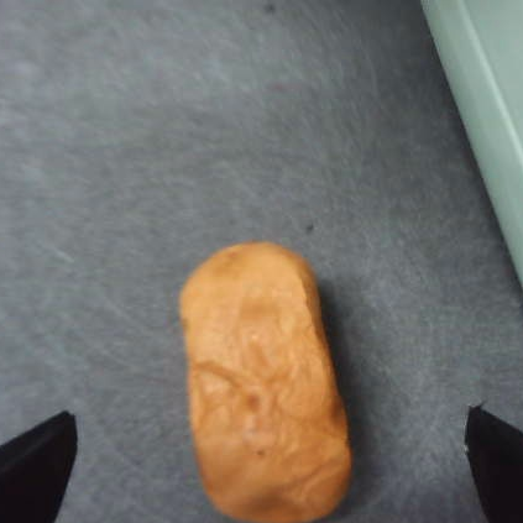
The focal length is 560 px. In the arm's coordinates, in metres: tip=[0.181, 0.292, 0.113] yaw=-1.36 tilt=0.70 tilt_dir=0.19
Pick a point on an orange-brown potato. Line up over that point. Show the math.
Orange-brown potato: pixel (268, 425)
Spot straight below the gripper: (270, 443)
Offset right in the image ≈ -0.001 m
Offset up in the image ≈ 0.005 m
Image right, in the arm's axes = (cos(yaw), sin(yaw)) = (cos(-1.36), sin(-1.36)) = (0.209, -0.978)
Image up, in the arm's axes = (-sin(yaw), cos(yaw)) = (0.978, 0.209)
Move = offset right × image right + offset up × image up = -0.001 × (0.209, -0.978) + 0.005 × (0.978, 0.209) = (0.005, 0.002) m
New position = tip + move = (0.181, 0.292) + (0.005, 0.002) = (0.186, 0.294) m
Distance to move = √(0.005² + 0.002²) = 0.005 m
Already lined up (within 0.02 m)? 0.005 < 0.02, so yes
